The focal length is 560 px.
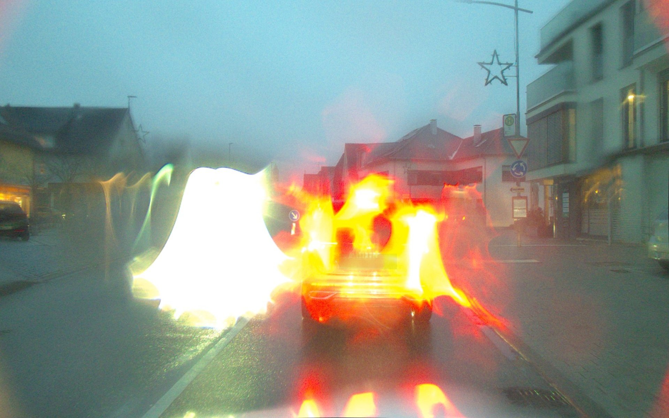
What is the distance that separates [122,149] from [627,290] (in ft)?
210

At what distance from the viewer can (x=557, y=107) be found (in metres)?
27.1

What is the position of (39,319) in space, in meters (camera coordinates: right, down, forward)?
(-3.96, 1.43, 7.41)

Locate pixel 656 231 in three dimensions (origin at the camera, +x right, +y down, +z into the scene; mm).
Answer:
(6452, 493, 11473)

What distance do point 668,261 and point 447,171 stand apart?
57.3m

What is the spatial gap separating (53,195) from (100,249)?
1988 inches

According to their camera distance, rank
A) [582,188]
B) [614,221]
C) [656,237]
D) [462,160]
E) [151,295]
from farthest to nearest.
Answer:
[462,160] → [582,188] → [614,221] → [656,237] → [151,295]

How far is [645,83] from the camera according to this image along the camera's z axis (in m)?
20.4

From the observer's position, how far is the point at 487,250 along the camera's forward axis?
17713mm

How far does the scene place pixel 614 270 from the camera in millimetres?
11884

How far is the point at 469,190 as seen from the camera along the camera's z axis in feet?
209

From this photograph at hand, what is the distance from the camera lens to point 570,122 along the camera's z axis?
26068mm

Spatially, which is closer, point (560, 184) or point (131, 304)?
point (131, 304)

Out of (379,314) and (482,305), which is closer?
(379,314)

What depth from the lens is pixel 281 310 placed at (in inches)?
331

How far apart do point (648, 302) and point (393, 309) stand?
419cm

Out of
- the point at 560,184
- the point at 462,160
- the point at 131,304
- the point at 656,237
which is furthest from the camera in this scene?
the point at 462,160

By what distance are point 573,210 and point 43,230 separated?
2271cm

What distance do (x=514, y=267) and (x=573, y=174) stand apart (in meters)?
15.1

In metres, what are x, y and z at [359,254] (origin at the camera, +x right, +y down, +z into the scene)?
(0.25, 0.59, 7.12)

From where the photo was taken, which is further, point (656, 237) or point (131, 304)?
point (656, 237)

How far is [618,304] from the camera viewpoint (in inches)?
325

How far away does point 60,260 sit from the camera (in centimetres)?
1423
